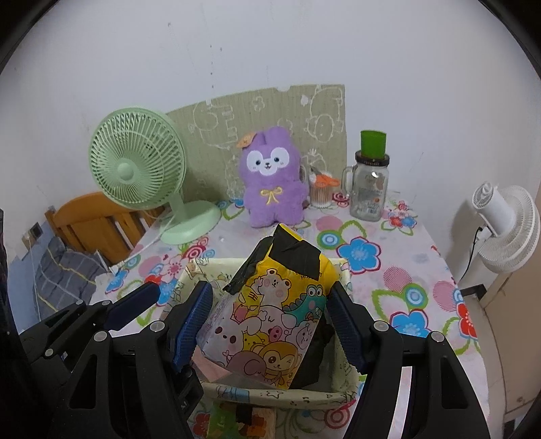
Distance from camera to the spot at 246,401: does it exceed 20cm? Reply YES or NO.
NO
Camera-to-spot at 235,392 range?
about 12.4cm
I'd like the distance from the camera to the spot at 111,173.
about 29.8cm
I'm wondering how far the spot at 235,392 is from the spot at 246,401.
about 1.2cm
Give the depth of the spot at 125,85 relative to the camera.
about 37.0cm
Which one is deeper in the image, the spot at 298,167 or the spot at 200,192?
the spot at 200,192
